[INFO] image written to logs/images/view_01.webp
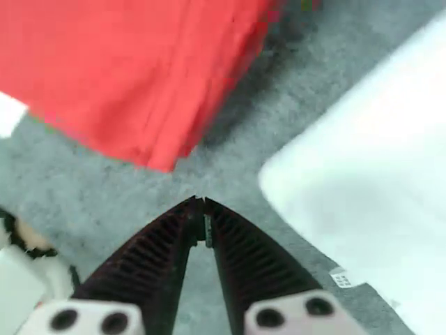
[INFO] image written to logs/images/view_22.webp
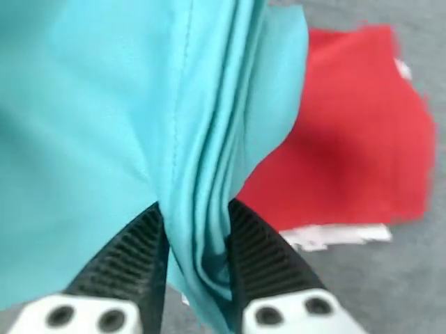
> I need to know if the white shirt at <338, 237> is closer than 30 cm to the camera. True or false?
True
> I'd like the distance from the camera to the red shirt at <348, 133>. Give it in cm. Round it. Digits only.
23
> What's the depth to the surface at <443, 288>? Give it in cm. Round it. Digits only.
24
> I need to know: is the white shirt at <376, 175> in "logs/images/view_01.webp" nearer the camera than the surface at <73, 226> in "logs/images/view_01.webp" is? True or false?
True
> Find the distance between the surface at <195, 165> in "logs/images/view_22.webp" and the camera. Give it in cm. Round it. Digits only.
11
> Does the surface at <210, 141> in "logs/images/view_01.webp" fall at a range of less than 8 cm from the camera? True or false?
False
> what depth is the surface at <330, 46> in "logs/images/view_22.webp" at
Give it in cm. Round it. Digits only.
23
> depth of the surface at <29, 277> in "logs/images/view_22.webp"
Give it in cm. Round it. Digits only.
18
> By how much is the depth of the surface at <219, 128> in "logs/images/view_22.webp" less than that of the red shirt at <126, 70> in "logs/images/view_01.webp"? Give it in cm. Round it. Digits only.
3
